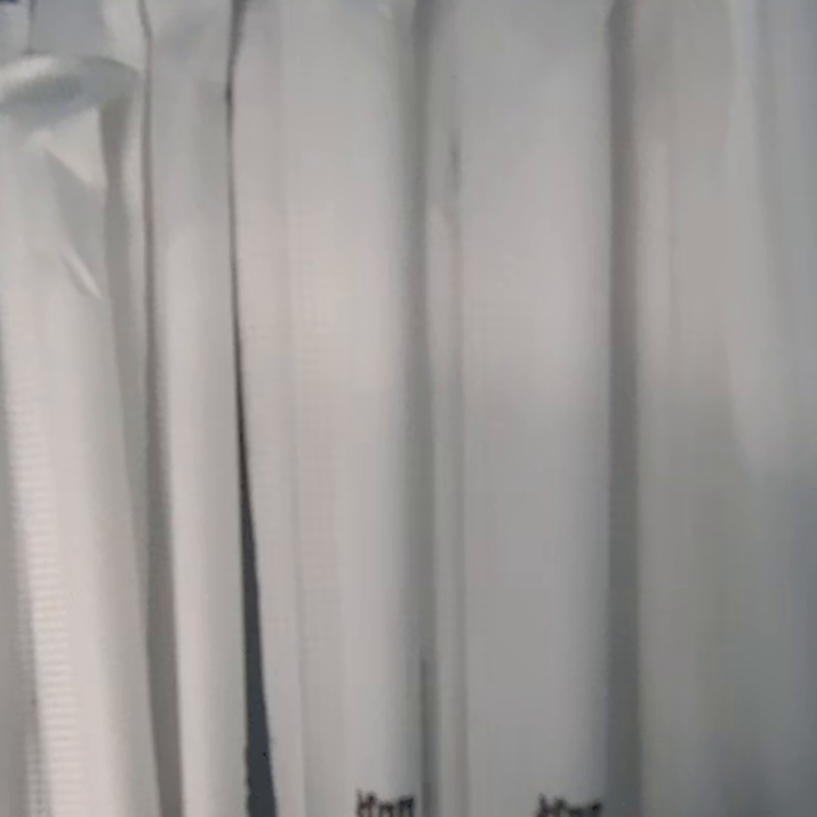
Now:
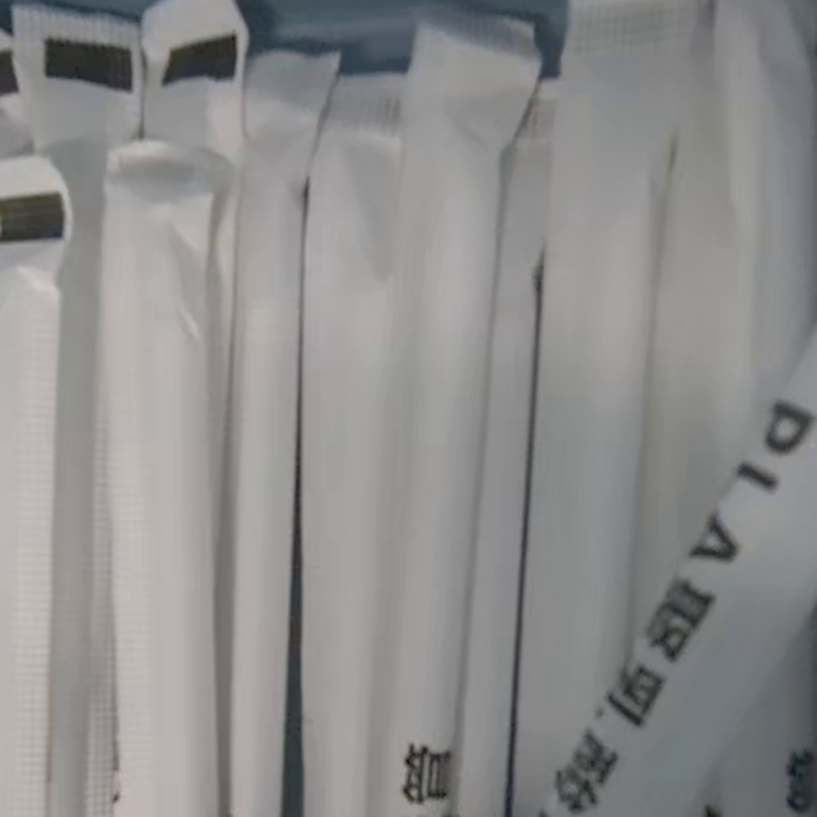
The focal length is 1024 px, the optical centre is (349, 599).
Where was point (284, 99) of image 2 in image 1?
out of view
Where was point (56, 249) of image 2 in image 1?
out of view
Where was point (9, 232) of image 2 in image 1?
out of view
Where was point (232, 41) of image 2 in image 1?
out of view
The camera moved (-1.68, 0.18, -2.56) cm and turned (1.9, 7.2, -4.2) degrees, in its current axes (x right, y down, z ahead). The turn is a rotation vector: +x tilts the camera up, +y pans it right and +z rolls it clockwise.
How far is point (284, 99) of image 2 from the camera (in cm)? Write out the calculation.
Same point in image 1: out of view, so can't triangulate
Estimated depth ≈ 12.2 cm
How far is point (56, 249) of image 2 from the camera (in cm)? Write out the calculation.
Same point in image 1: out of view, so can't triangulate
Estimated depth ≈ 12.5 cm
